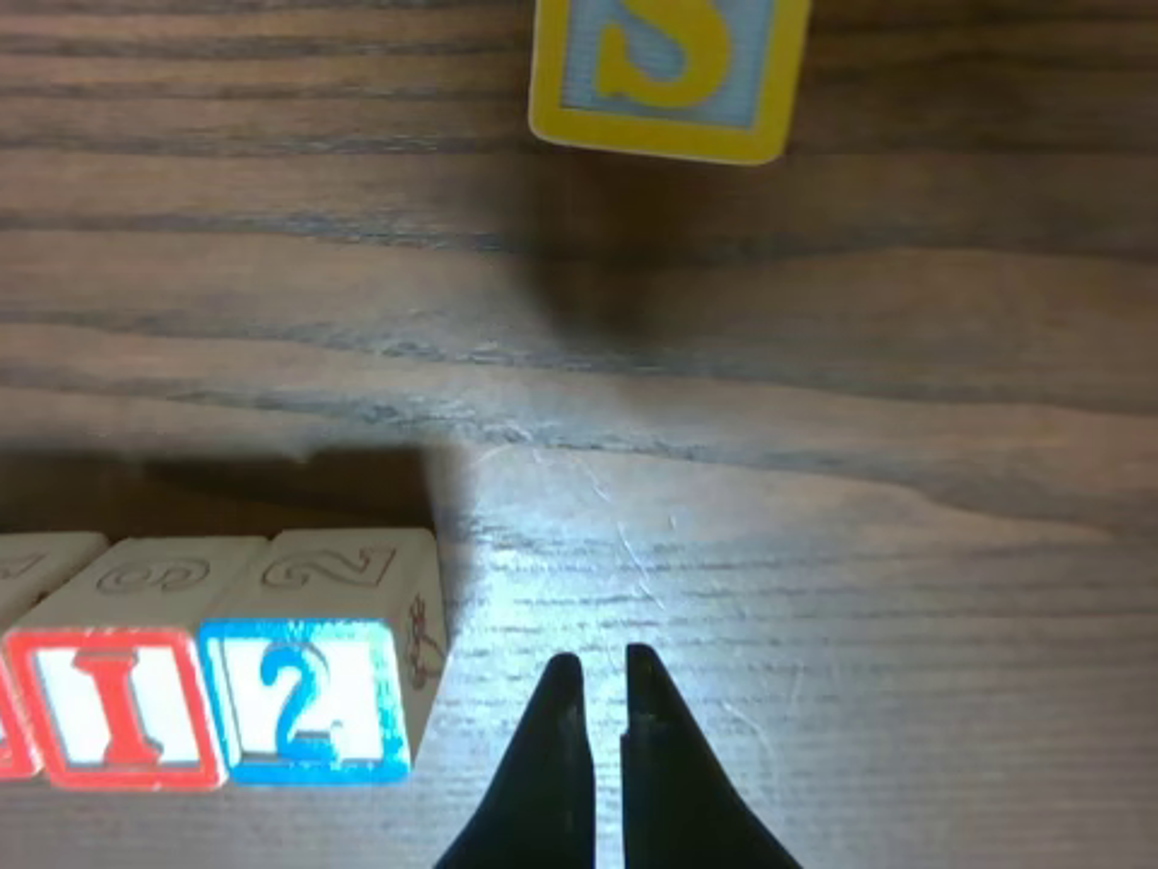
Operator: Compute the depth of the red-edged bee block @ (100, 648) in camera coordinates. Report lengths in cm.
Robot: 11.6
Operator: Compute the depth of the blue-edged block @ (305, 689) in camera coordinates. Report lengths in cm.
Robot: 11.6
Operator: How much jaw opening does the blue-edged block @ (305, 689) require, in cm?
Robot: 2.9
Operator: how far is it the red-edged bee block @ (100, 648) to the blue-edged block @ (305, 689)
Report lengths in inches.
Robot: 1.2
